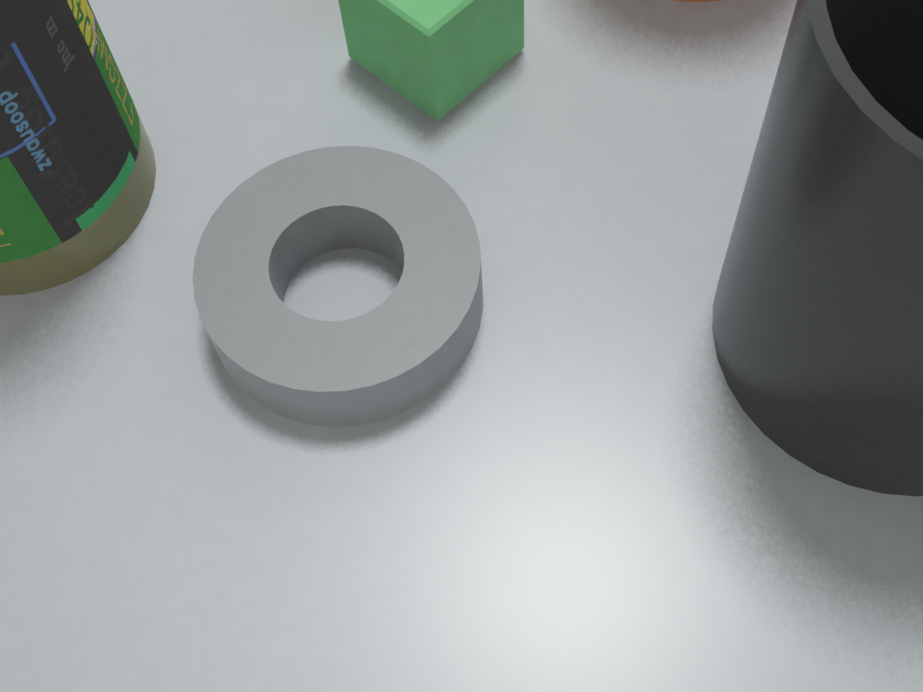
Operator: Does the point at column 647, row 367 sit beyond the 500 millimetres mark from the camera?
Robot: nope
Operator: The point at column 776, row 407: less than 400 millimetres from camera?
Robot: yep
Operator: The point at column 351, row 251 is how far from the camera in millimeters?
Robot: 301 millimetres
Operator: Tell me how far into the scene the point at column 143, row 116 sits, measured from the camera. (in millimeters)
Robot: 324 millimetres
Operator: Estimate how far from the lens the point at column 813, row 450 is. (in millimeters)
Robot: 260 millimetres
